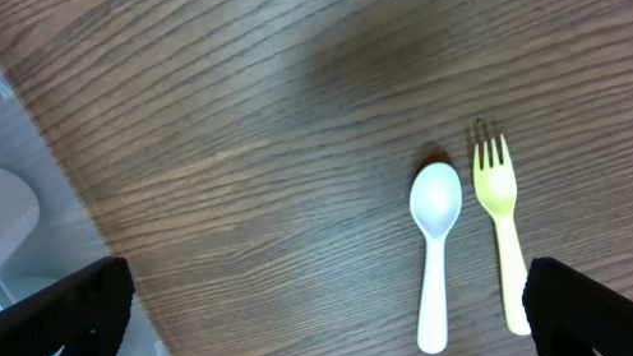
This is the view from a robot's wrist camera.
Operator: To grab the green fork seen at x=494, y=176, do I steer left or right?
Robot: Right.
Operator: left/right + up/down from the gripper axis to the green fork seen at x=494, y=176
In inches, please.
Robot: 4.2 in right and 2.5 in down.
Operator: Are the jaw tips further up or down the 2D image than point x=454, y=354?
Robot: Up.
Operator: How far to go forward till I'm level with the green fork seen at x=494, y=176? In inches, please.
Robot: 6.0 in.
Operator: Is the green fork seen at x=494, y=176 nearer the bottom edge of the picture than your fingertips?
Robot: No.
